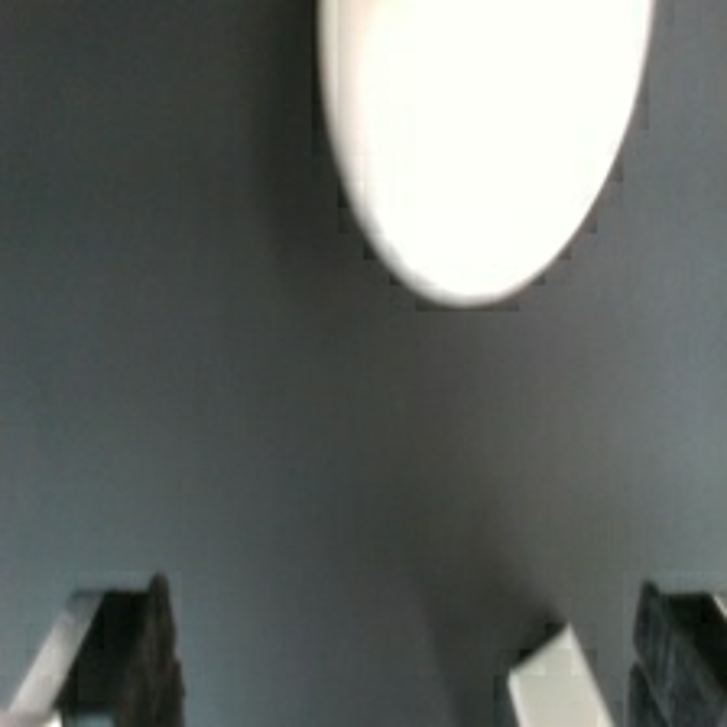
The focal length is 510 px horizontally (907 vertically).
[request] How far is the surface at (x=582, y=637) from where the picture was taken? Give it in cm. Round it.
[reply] 16cm.
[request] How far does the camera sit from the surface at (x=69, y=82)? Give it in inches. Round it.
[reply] 5in.
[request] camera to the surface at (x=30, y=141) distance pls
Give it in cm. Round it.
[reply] 13cm.
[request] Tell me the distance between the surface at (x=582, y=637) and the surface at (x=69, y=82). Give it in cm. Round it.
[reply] 17cm.
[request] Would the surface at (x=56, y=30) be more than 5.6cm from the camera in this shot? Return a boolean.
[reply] True
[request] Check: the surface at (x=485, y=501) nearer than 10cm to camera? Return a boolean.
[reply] False
